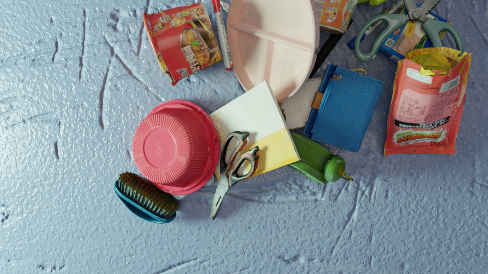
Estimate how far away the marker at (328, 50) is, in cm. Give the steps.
Opposite edges: (351, 18), (308, 77)
Real size across the line of sight ≈ 14.0 cm
Size in the image = √((351 − 308)² + (77 − 18)²) = 73 px
Focal length ≈ 350 px
Distance from the camera = focal length × real size / size in the image = 350 × 14.0 / 73 = 67.1 cm
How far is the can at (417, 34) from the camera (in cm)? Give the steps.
Opposite edges: (379, 52), (449, 21)
Real size across the line of sight ≈ 13.8 cm
Size in the image = √((449 − 379)² + (52 − 21)²) = 77 px
Distance from the camera = focal length × real size / size in the image = 350 × 13.8 / 77 = 62.7 cm
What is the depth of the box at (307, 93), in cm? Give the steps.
Opposite edges: (288, 128), (363, 68)
Real size across the line of sight ≈ 18.2 cm
Size in the image = √((363 − 288)² + (128 − 68)²) = 96 px
Distance from the camera = focal length × real size / size in the image = 350 × 18.2 / 96 = 66.4 cm
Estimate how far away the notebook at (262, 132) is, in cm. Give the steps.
Opposite edges: (238, 97), (268, 171)
Real size across the line of sight ≈ 14.8 cm
Size in the image = √((268 − 238)² + (171 − 97)²) = 80 px
Distance from the camera = focal length × real size / size in the image = 350 × 14.8 / 80 = 64.8 cm
